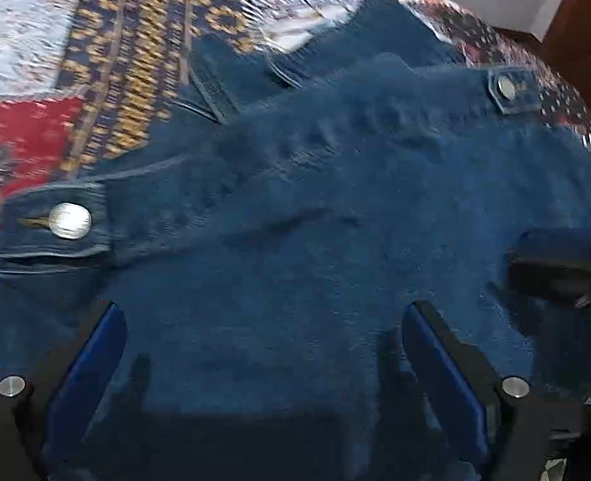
Prompt: Is the distance from the camera to the spot at (72, 54) greater than the distance to the spot at (311, 157)? True or false?
Response: True

Prompt: Is the distance from the camera to the spot at (190, 110) greater than the distance to the spot at (349, 18)? True or false?
Response: False

Prompt: Is the distance from the camera to the spot at (349, 169) greater than the distance to the spot at (53, 31)? True or false?
Response: False

Prompt: How far is the spot at (409, 169) from where the picture was taken? Give it in mm. Leave out the unit.
Response: 194

Prompt: Kindly provide the distance between the spot at (349, 169) and the spot at (190, 110). Give it in mm. Leave out the unit.
Response: 97

